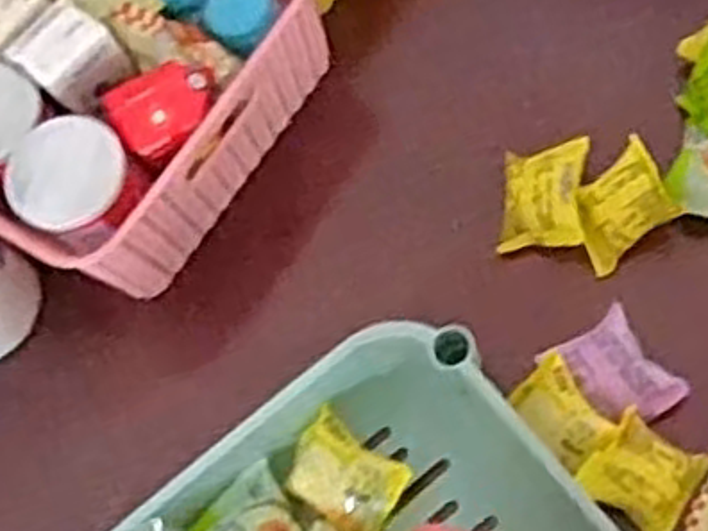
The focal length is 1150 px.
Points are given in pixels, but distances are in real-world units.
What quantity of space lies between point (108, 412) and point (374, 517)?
268 millimetres

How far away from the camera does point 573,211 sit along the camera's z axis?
2.270ft

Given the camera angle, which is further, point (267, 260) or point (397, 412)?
point (267, 260)

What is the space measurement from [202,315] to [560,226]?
0.946 feet

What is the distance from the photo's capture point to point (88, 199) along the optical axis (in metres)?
0.670

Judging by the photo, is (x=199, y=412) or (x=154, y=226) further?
(x=199, y=412)

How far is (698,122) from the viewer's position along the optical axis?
70.2cm

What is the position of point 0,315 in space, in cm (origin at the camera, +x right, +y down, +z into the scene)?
(-20.8, 2.9, 73.9)

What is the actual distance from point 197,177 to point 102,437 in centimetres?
24.1

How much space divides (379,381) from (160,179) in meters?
0.174

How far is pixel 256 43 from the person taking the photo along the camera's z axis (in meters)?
0.709

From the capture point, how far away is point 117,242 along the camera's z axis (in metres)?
0.678

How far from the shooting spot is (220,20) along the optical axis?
0.717 meters

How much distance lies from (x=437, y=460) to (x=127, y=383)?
27.3 centimetres

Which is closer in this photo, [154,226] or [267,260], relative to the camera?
[154,226]

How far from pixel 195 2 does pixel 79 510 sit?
0.373 metres

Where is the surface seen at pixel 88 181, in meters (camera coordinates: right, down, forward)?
(-0.144, -0.048, 0.669)

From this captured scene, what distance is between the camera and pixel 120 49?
72.1 centimetres

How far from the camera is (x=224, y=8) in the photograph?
2.367 feet

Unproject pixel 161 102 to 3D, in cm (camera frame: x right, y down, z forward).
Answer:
(-10.8, -9.4, 68.0)

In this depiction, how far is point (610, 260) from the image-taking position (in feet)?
2.274
